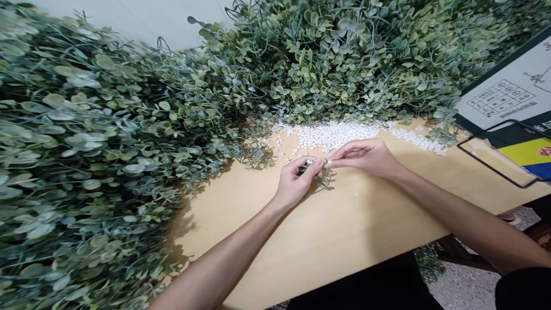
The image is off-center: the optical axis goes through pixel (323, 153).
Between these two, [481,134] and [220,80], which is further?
[481,134]

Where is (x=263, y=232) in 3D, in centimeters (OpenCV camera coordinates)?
(-9.4, 16.4, 21.7)

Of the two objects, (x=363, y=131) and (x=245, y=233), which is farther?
(x=363, y=131)

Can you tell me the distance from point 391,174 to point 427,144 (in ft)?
0.58

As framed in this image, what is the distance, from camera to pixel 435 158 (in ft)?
1.01

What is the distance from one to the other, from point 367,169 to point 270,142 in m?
0.24

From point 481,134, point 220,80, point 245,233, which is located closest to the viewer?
point 245,233

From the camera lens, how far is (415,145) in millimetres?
323

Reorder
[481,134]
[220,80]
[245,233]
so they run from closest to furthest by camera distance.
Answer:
[245,233] < [220,80] < [481,134]

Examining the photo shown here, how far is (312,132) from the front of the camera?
34.9 centimetres

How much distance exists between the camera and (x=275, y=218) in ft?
0.74

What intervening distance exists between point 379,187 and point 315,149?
0.17 m

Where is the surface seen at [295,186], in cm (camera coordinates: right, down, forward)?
(-4.4, 6.9, 22.1)

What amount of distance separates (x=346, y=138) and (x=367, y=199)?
17.9 cm

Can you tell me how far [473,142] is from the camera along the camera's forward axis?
0.32 metres

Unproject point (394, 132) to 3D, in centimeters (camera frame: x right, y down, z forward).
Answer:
(17.4, -6.7, 33.9)

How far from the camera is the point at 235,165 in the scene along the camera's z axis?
31.9 centimetres

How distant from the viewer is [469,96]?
0.28m

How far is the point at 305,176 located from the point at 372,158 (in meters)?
0.12

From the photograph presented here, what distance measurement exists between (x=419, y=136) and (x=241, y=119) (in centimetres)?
45.6

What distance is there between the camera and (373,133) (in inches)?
13.32

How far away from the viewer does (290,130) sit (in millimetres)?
357

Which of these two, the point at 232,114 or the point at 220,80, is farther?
the point at 232,114
